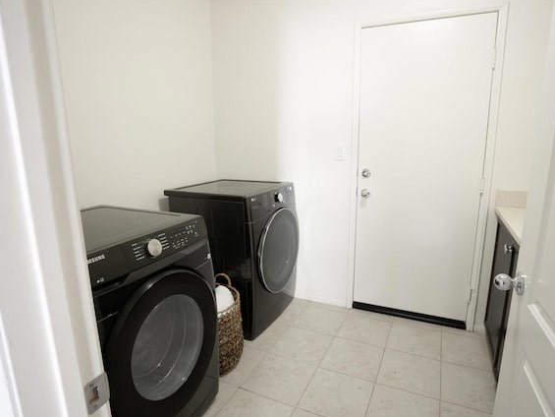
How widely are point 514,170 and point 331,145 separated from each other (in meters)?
1.13

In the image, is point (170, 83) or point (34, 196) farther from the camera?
point (170, 83)

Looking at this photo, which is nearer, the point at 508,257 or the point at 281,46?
the point at 508,257

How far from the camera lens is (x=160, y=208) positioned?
7.39ft

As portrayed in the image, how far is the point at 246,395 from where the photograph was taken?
5.57 ft

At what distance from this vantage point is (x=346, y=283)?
251 centimetres

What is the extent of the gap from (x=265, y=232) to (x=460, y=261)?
131 centimetres

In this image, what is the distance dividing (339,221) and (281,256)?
0.50 metres

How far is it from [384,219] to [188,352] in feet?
5.02

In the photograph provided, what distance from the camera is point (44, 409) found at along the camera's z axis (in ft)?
1.50

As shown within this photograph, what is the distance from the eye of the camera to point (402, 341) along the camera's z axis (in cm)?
210

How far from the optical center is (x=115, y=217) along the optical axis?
1.45m

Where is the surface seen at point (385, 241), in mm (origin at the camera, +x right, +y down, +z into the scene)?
(773, 235, 2329)

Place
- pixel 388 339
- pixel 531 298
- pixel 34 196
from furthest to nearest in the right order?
pixel 388 339 > pixel 531 298 > pixel 34 196

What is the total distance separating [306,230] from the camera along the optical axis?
256 centimetres

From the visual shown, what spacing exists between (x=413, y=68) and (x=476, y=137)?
1.89 feet

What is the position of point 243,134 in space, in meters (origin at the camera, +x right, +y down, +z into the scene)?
(-0.27, -0.58, 2.60)

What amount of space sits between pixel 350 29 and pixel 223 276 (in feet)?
5.88

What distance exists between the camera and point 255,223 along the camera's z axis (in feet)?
6.50

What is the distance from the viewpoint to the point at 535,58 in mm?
1769

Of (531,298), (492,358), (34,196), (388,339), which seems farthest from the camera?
(388,339)

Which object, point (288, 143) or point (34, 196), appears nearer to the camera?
point (34, 196)

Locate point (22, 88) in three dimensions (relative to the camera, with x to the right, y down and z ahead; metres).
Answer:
(-0.29, -0.14, 0.39)
